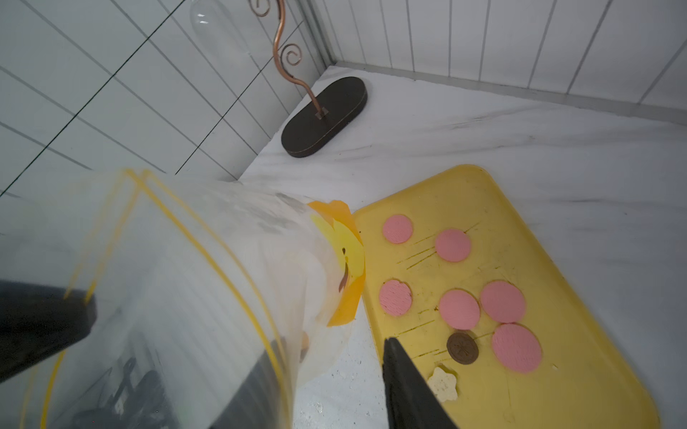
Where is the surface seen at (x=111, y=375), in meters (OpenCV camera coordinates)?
(-0.087, 0.059, 0.094)

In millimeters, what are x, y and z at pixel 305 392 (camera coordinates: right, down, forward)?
(-39, 223, 324)

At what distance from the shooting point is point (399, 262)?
343 millimetres

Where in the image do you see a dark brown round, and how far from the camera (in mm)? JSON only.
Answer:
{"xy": [462, 348], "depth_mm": 272}

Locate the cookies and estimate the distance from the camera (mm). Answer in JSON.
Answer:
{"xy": [459, 308], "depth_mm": 290}

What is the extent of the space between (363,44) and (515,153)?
15.60 inches

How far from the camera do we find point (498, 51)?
383 mm

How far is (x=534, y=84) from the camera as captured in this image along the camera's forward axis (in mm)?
385

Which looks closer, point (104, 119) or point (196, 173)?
point (104, 119)

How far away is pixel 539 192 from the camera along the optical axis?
12.33 inches

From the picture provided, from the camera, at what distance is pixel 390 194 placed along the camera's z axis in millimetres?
398

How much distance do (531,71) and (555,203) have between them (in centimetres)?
21.1

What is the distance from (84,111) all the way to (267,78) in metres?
0.337

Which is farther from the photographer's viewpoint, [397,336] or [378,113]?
[378,113]

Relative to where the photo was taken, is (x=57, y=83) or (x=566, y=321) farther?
(x=57, y=83)

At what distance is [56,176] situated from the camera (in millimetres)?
395

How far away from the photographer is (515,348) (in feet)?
0.839

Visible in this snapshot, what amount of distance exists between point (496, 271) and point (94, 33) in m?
0.654

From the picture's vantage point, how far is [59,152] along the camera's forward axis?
1.275ft
